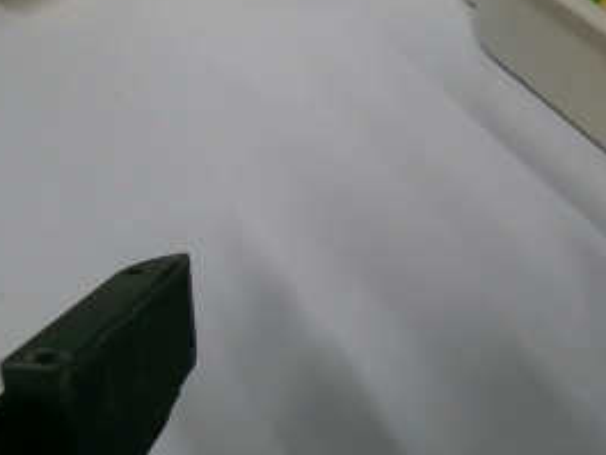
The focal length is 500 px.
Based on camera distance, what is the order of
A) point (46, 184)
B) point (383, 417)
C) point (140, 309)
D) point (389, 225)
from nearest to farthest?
point (140, 309)
point (383, 417)
point (389, 225)
point (46, 184)

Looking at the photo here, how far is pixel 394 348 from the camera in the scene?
0.121 metres

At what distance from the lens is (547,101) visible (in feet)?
0.473

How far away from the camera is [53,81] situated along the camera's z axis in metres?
0.176

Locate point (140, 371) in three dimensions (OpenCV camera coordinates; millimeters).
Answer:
(-20, 18, 66)

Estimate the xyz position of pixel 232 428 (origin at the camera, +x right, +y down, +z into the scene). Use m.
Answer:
(-0.016, 0.048, 0.120)

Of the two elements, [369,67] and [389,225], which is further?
[369,67]

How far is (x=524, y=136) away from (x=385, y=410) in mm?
88

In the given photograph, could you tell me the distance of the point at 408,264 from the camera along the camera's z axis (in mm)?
130

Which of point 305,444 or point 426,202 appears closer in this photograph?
point 305,444

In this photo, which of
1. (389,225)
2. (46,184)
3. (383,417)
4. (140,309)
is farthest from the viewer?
(46,184)

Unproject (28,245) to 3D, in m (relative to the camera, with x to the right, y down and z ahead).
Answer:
(-0.077, 0.005, 0.150)

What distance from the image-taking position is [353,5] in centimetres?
17.3

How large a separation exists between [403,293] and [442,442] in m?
0.037

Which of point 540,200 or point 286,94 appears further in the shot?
point 286,94

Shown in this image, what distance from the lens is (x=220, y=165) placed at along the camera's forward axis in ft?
0.500

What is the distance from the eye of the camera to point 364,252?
134 millimetres

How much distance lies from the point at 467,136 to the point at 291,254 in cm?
6.3

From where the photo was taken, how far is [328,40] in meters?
0.168

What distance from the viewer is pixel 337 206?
0.461ft

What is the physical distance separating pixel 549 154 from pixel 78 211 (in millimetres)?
138
